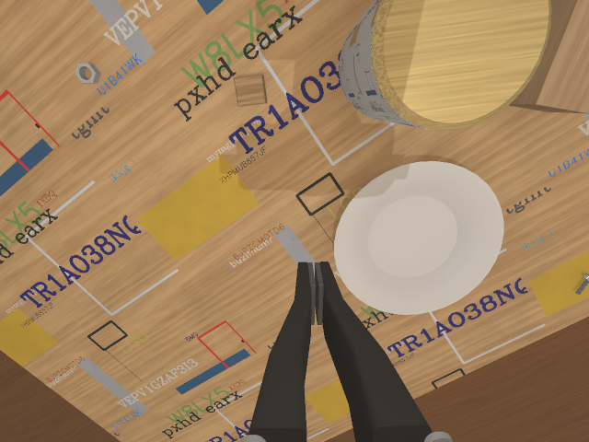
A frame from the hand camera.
Along the camera's viewing axis, the bolt at [583, 284] is 290mm out.
The camera's distance to the nut at [83, 76] comes out to 229mm.
By my estimate, the block at [250, 89] is 219mm from the camera.
The range from the camera to the can at [443, 59] is 130mm.
Looking at the surface at [177, 318] and the surface at [541, 168], the one further back is the surface at [177, 318].
A string stretched from the can at [443, 59] to the plate at [419, 238] would measure 173mm.
In this image, the depth of the surface at [242, 387] is roughly 341mm.
